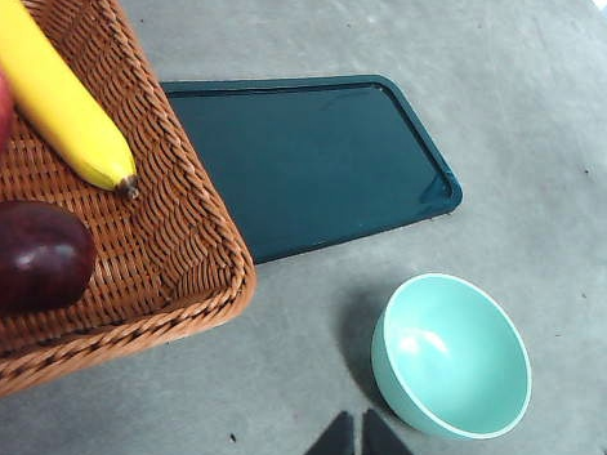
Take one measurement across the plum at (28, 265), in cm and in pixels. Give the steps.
Actual size ≈ 5.6 cm
Edges: (28, 201), (28, 313)
Apparent size = 313 - 201 = 112 px
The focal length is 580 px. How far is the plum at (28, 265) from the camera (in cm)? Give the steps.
Depth = focal length · actual size / apparent size = 580 · 5.6 / 112 = 29.0 cm
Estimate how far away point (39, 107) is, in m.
0.351
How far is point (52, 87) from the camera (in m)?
0.352
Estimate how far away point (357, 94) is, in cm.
56.9
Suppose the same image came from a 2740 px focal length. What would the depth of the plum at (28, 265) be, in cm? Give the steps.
Depth = focal length · actual size / apparent size = 2740 · 5.6 / 112 = 137.0 cm
